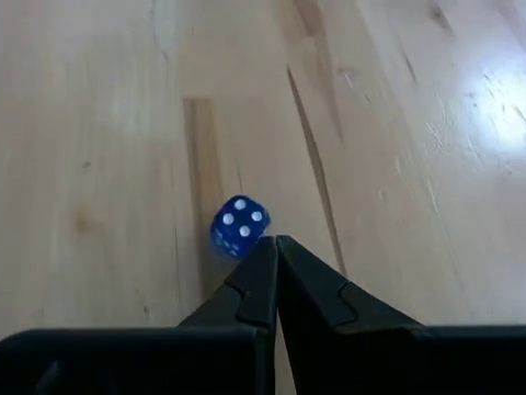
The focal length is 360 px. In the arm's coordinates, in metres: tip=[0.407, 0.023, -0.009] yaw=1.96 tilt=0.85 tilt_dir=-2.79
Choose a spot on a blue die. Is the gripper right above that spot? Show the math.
Blue die: at (242, 219)
Where the gripper would land: (279, 260)
Offset right in the picture ≈ -0.012 m
Offset up in the picture ≈ 0.007 m
Picture right, in the arm's axes = (cos(yaw), sin(yaw)) = (cos(1.96), sin(1.96)) = (-0.379, 0.925)
Picture up, in the arm's axes = (-sin(yaw), cos(yaw)) = (-0.925, -0.379)
Move = offset right × picture right + offset up × picture up = -0.012 × (-0.379, 0.925) + 0.007 × (-0.925, -0.379) = (-0.002, -0.014) m
Goal = tip + move = (0.407, 0.023) + (-0.002, -0.014) = (0.405, 0.009) m
Length of the move = √((-0.002)² + (-0.014)²) = 0.014 m
Lined up (within 0.02 m)? 0.014 < 0.02, so yes
